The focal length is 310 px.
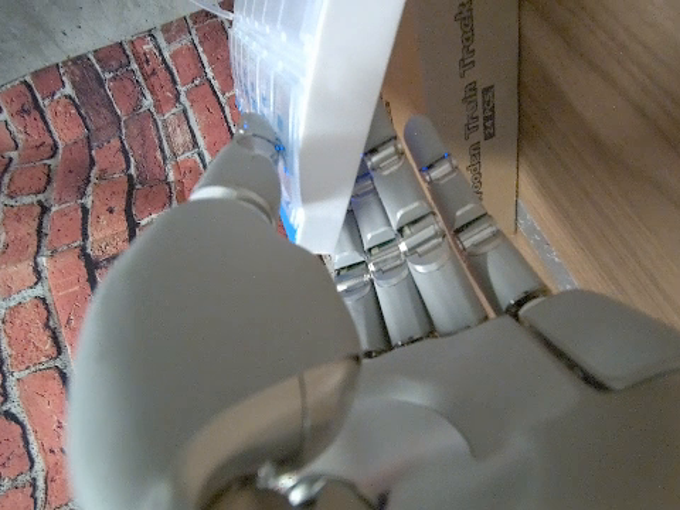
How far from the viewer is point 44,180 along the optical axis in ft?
2.15

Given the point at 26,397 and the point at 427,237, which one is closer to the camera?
the point at 427,237

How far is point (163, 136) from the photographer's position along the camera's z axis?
27.10 inches

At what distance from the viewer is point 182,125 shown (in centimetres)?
69.3

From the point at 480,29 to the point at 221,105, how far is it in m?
0.63

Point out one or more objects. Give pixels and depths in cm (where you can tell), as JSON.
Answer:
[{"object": "white medicine box", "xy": [316, 98]}, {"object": "cardboard packing box", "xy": [472, 85], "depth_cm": 19.3}]

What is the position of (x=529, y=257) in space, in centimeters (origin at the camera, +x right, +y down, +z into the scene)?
(16.1, 0.2, 25.1)

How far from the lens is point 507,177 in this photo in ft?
0.75

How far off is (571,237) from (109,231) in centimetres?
66.0

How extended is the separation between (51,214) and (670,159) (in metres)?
0.81

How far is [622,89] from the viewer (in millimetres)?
142

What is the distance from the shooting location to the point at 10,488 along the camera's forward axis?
48.6cm

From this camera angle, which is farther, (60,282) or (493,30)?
(60,282)

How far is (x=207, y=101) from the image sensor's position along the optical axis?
0.70m

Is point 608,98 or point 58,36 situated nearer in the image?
point 608,98

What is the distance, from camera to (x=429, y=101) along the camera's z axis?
7.58 inches

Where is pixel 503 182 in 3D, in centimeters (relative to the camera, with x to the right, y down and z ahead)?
(12.5, -5.1, 22.9)

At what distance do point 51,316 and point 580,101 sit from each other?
2.289ft
